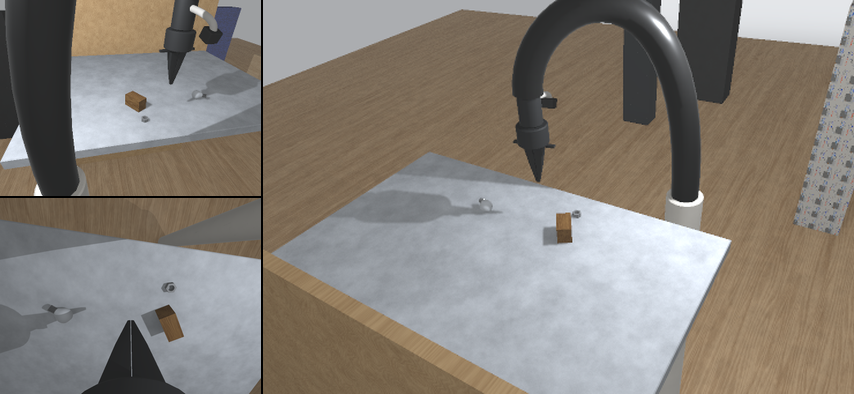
Euclidean distance the bulb located at <61, 314> to pixel <168, 305>:
22 centimeters
the nut located at <172, 289> z-depth:
25 centimeters
shallower of pixel <238, 327> and the block located at <169, 322>:
the block located at <169, 322>
